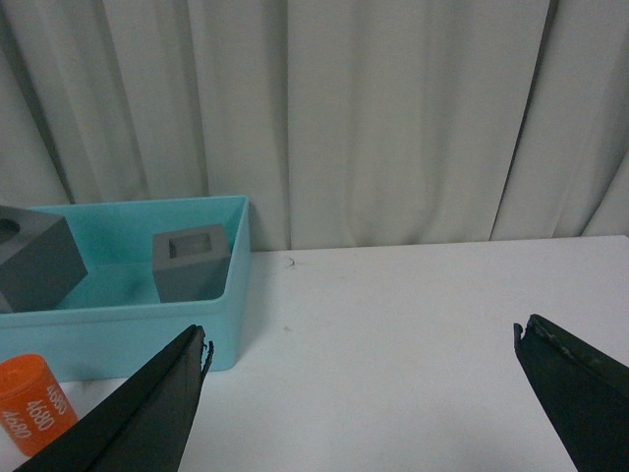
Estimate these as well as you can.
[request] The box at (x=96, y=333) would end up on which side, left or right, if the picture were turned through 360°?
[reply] left
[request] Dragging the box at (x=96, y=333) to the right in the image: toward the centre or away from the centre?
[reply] toward the centre
